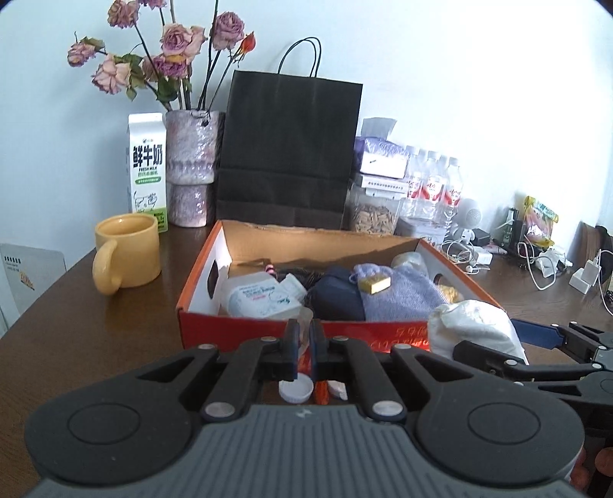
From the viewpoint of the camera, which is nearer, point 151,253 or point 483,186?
point 151,253

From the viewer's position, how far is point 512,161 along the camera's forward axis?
25.57 inches

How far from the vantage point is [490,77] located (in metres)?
0.548

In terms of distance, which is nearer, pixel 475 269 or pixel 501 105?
pixel 475 269

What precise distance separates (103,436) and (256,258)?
393mm

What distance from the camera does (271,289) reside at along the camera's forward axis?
0.978ft

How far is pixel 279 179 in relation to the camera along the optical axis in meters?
0.534

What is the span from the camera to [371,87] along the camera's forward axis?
1.844 feet

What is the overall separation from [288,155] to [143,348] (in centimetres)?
41.5

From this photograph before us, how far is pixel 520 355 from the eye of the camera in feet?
0.470

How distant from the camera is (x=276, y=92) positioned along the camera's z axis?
477 millimetres

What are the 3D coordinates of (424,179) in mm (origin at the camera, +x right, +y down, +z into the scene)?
(287, -182, 623)

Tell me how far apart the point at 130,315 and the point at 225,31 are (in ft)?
1.454

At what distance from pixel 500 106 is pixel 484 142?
0.435 feet

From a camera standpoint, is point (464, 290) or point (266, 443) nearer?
point (266, 443)

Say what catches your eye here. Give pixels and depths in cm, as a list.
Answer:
- yellow ceramic mug (128, 251): 31.0 cm
- small yellow rectangular block (374, 283): 30.6 cm
- white round plastic bottle cap (295, 388): 22.2 cm
- lavender knitted cloth (398, 297): 29.7 cm
- dark navy fabric pouch (337, 297): 29.6 cm
- black paper carrier bag (287, 149): 51.5 cm

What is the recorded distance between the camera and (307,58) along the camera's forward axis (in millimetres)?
523

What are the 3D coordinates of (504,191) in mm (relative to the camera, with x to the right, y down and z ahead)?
(598, -191, 688)
